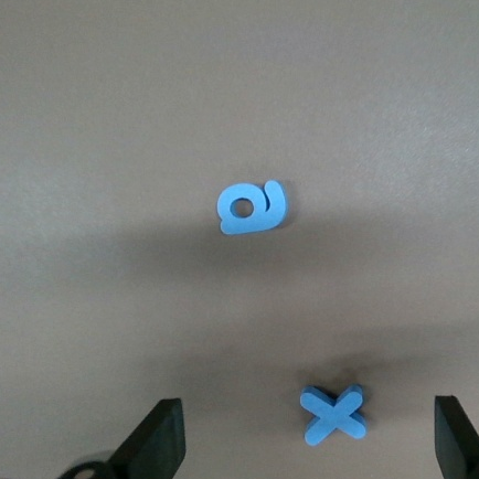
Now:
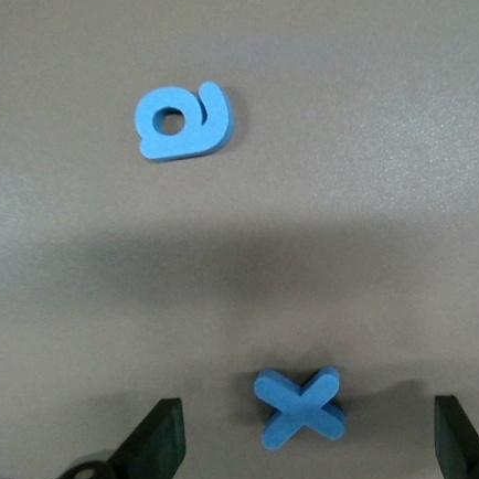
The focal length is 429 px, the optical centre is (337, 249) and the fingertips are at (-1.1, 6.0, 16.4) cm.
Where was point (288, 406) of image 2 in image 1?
[325, 414]
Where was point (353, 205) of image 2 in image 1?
[375, 267]
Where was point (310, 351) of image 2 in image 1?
[341, 373]
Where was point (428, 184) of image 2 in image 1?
[431, 252]
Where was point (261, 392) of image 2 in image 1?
[305, 403]
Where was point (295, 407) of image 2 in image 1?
[329, 415]
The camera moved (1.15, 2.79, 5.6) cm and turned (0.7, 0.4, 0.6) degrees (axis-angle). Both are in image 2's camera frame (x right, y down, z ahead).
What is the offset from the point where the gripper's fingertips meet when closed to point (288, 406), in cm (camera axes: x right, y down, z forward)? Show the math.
In image 1: (325, 414)
Lens distortion: small
With the camera's turn undone = (325, 414) rotated by (-0.7, -0.4, -0.6) degrees = (324, 420)
Parallax in x = 324 - 288 = 36 px
Pixels from centre = 324 - 337 = -13 px
Depth = (focal length × move right - pixels from centre × move ahead) / parallax = (429 × 1.15 - (-13) × 5.6) / 36 = (493.35 - (-72.8)) / 36 = 566.15 / 36 = 15.7 cm
Right of the camera = (x - centre x) × depth / focal length = (288 - 337) × 15.7 / 429 = -1.8 cm
Down from the camera = (y - centre y) × depth / focal length = (406 - 249) × 15.7 / 429 = 5.7 cm
From the fingertips = (right, down, depth) - fingertips = (-1.8, 5.7, 15.7) - (-1.1, 6.0, 16.4) = (-0.7, -0.3, -0.7) cm
Would closing now pinch that exact spot? yes
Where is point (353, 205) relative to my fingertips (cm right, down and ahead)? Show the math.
In image 1: (375, 267)
Lens distortion: small
With the camera's turn undone = (375, 267) rotated by (-0.7, -0.4, -0.6) degrees = (372, 272)
Parallax in y = 272 - 205 = 67 px
Pixels from centre = 272 - 249 = 23 px
Depth = (focal length × move down - pixels from centre × move ahead) / parallax = (429 × 2.79 - 23 × 5.6) / 67 = (1196.91 - 128.8) / 67 = 1068.11 / 67 = 15.9 cm
Right of the camera = (x - centre x) × depth / focal length = (353 - 337) × 15.9 / 429 = 0.6 cm
Down from the camera = (y - centre y) × depth / focal length = (205 - 249) × 15.9 / 429 = -1.6 cm
From the fingertips = (right, down, depth) - fingertips = (0.6, -1.6, 15.9) - (-1.1, 6.0, 16.4) = (1.7, -7.6, -0.5) cm
Would closing now pinch that exact spot? no
